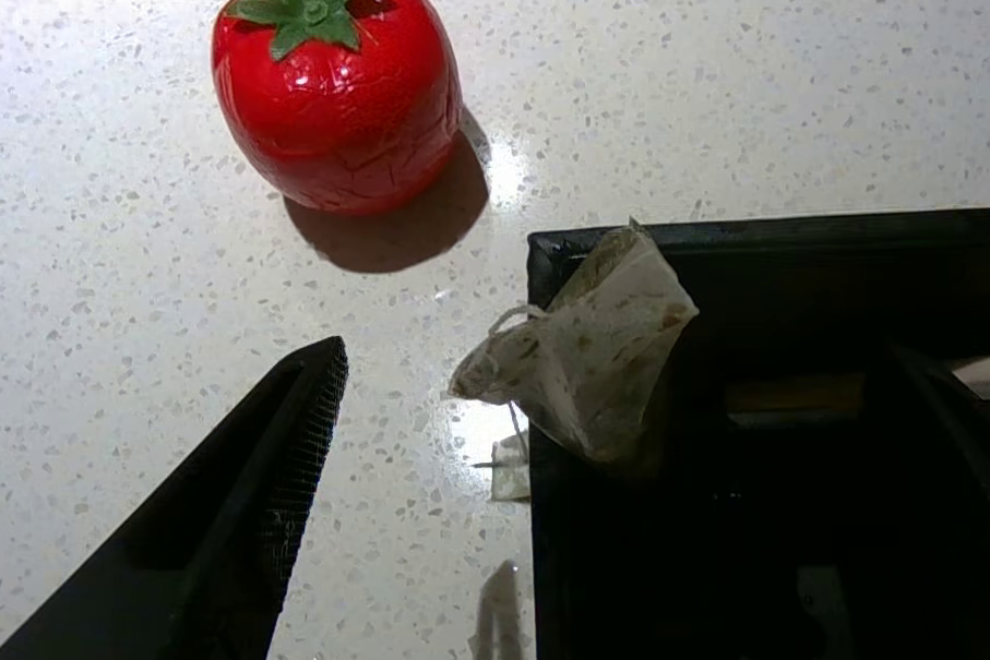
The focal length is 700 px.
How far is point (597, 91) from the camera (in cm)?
25.3
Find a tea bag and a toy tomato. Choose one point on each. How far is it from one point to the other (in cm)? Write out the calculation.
Tea bag: pixel (573, 362), depth: about 11.1 cm
Toy tomato: pixel (335, 73), depth: about 19.1 cm
Gap across the image: about 10.4 cm
Depth gap = 19.1 - 11.1 = 8.0 cm
Distance = sqrt(gap across the image^2 + depth gap^2) = sqrt(10.4^2 + 8.0^2) = 13.1 cm
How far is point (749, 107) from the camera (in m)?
0.24
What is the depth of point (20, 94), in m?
0.28
